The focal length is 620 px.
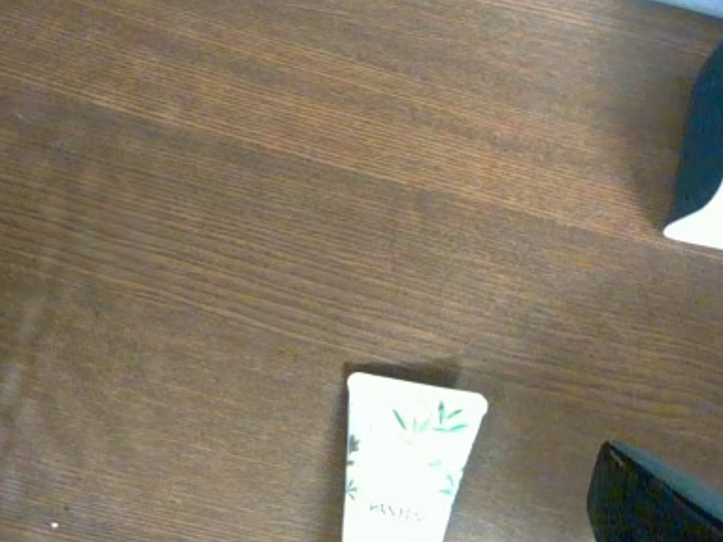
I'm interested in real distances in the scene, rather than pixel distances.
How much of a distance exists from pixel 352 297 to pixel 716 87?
23.8cm

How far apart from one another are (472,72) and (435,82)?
2.4 cm

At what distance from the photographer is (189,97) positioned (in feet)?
1.168

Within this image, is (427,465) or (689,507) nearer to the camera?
(689,507)

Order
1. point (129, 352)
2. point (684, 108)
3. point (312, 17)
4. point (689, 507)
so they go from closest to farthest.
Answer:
1. point (689, 507)
2. point (129, 352)
3. point (312, 17)
4. point (684, 108)

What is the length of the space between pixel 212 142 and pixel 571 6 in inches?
9.29

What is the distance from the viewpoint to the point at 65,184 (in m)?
0.343

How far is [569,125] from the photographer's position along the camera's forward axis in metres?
0.387

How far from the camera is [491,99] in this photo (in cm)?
38.1

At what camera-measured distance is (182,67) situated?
14.02 inches

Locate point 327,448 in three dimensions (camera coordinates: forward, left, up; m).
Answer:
(0.357, 0.021, -0.103)

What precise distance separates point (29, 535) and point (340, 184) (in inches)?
10.68

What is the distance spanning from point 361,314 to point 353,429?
2.62 inches

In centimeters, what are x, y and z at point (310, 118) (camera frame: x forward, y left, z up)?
(36.5, 3.1, 9.2)

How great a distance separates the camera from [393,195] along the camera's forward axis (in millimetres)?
370

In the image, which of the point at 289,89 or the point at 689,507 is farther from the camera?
the point at 289,89

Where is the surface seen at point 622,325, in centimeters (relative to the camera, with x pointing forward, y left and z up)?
(38.5, -15.4, -3.3)

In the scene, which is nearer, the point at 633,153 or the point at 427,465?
the point at 427,465

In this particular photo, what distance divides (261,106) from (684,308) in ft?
0.925

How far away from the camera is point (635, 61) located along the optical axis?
394 millimetres

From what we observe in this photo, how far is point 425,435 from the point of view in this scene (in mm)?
361

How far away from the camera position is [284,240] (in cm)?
36.0

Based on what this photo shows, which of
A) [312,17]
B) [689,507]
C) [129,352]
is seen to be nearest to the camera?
[689,507]
